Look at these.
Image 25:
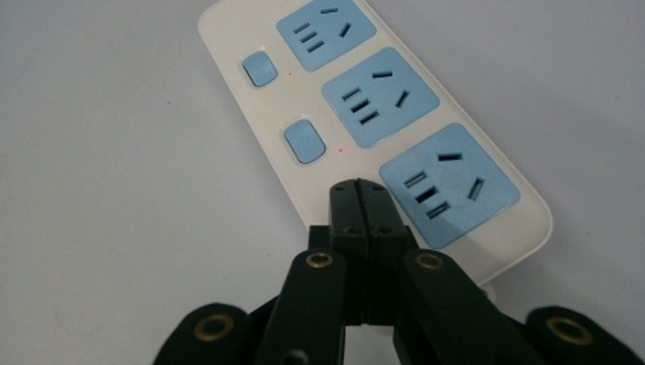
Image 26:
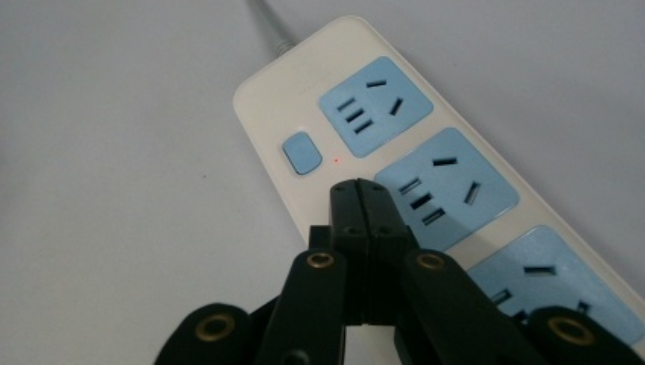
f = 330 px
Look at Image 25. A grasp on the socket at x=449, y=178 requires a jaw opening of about 0.034 m.
